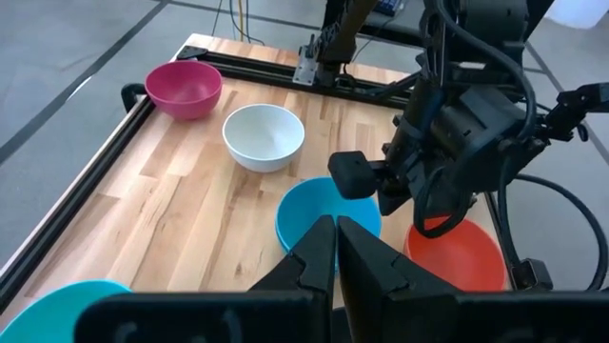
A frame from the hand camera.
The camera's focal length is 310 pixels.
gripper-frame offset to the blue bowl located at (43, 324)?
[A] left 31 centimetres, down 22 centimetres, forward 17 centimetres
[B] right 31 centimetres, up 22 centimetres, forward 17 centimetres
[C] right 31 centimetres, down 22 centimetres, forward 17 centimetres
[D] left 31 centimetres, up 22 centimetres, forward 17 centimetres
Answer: A
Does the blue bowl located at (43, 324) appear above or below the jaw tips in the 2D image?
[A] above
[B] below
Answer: B
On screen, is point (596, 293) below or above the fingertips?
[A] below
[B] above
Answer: A
